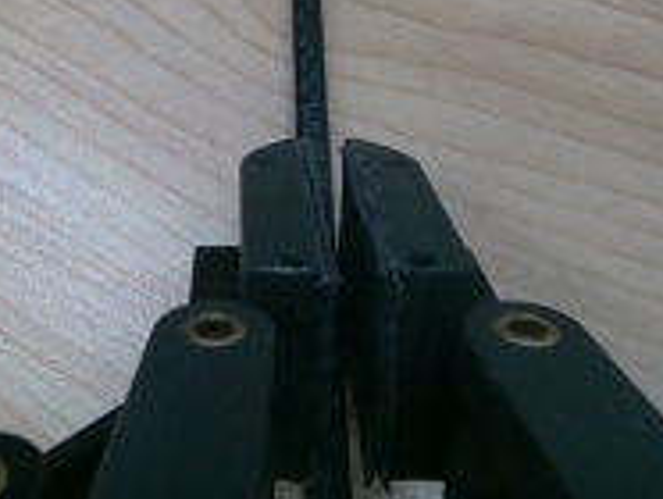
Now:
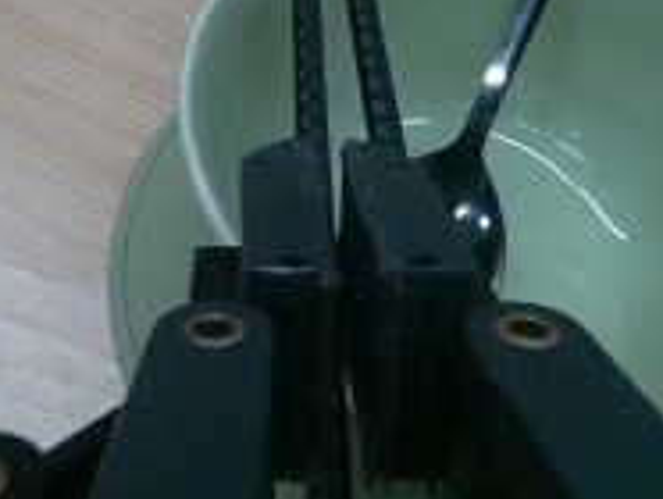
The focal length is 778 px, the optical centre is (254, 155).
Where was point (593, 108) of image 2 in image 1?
out of view
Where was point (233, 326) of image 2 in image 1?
on the gripper
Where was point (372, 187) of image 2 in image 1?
on the gripper
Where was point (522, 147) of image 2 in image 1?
out of view
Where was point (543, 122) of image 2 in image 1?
out of view
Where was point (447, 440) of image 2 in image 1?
on the gripper
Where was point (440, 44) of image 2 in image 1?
out of view
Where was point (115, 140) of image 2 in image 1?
out of view
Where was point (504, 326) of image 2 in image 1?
on the gripper
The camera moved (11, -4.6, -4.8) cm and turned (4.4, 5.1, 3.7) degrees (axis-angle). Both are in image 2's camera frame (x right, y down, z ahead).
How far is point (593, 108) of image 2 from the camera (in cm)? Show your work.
Same point in image 1: out of view, so can't triangulate
Estimated depth ~ 18.4 cm
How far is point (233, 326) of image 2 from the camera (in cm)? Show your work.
Same point in image 1: it moves with the camera, so can't triangulate
Estimated depth ~ 7.1 cm
